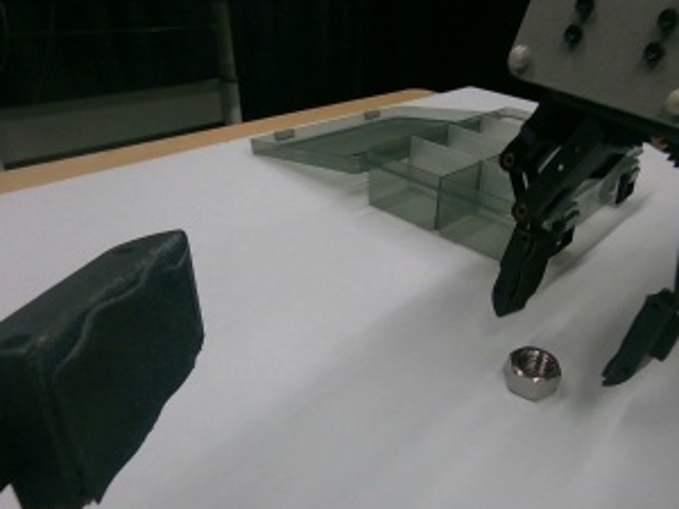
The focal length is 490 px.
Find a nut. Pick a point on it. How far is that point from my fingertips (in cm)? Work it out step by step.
Where the fingertips would meet: at (452, 297), depth ≈ 11.2 cm
Nut: at (533, 372), depth ≈ 20.3 cm
Forward = object depth - fingertip depth = 20.3 - 11.2 = 9.1 cm
Right of the fingertips ≈ 4.2 cm
Down from the fingertips ≈ 3.6 cm
Straight-line distance = sqrt(forward^2 + right^2 + down^2) = sqrt(9.1^2 + 4.2^2 + 3.6^2) = 10.6 cm
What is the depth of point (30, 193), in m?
0.334
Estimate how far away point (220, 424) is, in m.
0.181
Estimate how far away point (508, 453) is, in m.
0.179
